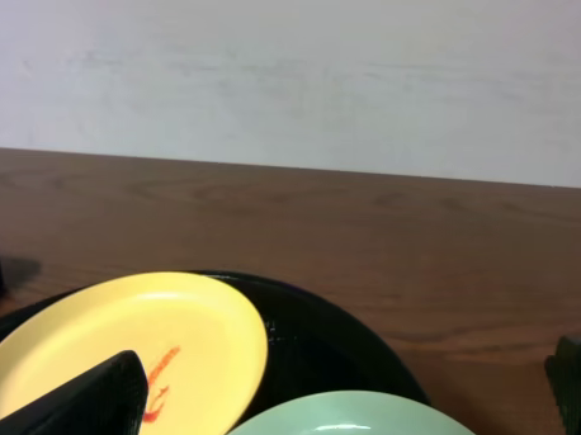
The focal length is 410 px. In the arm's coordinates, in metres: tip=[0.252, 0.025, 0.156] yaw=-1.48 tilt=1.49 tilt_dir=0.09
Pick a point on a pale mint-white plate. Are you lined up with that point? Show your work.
Pale mint-white plate: at (335, 424)
Where the gripper would land if it went straight down: below the picture
Gap right in the picture ≈ 0.004 m
Gap up in the picture ≈ 0.087 m
Picture right, in the arm's axes = (cos(yaw), sin(yaw)) = (cos(-1.48), sin(-1.48)) = (0.091, -0.996)
Picture up, in the arm's axes = (-sin(yaw), cos(yaw)) = (0.996, 0.091)
Move = gap right × picture right + gap up × picture up = 0.004 × (0.091, -0.996) + 0.087 × (0.996, 0.091) = (0.087, 0.004) m
New position = tip + move = (0.252, 0.025) + (0.087, 0.004) = (0.339, 0.029) m
Distance to move = √(0.087² + 0.004²) = 0.087 m
Lined up (within 0.02 m)? 0.087 ≥ 0.02, so no
